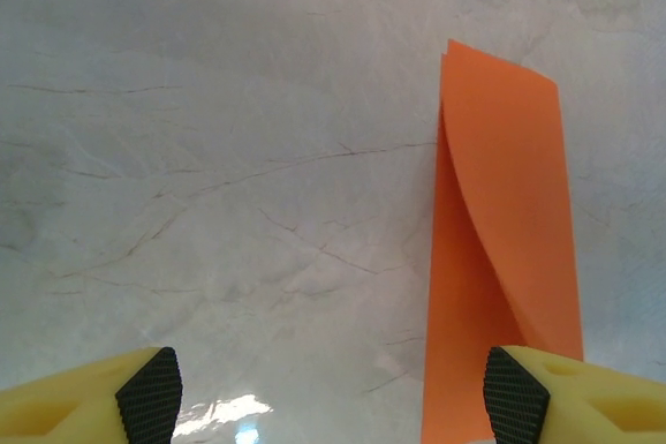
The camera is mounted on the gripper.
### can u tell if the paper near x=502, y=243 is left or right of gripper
right

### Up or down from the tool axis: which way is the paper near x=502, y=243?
down

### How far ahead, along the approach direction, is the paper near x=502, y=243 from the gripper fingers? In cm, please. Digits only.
13.7

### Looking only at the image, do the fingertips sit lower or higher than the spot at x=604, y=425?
higher

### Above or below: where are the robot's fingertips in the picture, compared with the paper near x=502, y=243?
below

